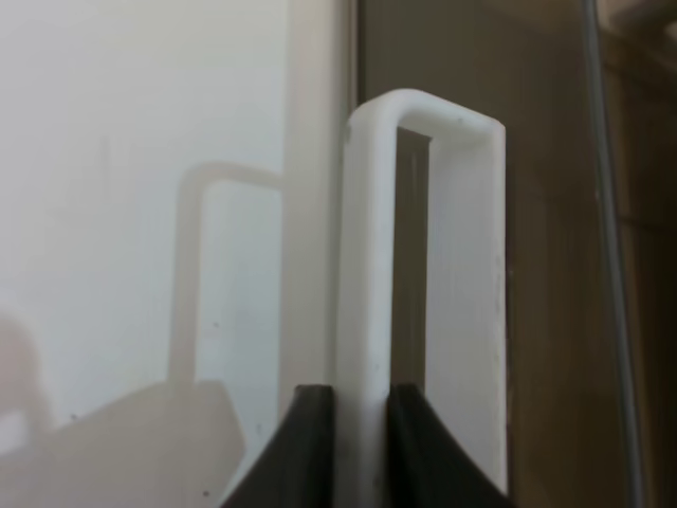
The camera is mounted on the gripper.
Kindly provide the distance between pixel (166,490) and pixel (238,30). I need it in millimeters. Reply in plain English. It comes to 123 millimetres.
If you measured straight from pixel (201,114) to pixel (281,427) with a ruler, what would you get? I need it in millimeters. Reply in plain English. Estimated: 99 millimetres.
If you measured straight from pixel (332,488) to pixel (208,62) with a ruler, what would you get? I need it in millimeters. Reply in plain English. Close to 119 millimetres.
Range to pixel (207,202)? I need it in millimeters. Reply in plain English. Depth: 168 millimetres.
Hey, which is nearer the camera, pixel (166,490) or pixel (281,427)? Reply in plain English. Pixel (281,427).
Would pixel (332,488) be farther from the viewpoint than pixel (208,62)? no
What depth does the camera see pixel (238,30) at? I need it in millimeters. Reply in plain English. I'd say 181 millimetres.
